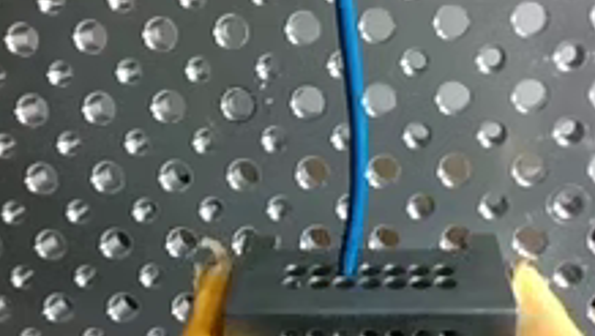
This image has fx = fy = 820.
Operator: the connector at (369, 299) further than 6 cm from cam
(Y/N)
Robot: Y
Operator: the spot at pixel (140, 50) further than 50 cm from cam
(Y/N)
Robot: N
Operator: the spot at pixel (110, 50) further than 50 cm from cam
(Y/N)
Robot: N
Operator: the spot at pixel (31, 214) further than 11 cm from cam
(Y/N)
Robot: Y
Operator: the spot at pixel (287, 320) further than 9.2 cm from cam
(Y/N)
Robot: Y
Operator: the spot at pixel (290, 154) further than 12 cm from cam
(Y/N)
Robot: Y
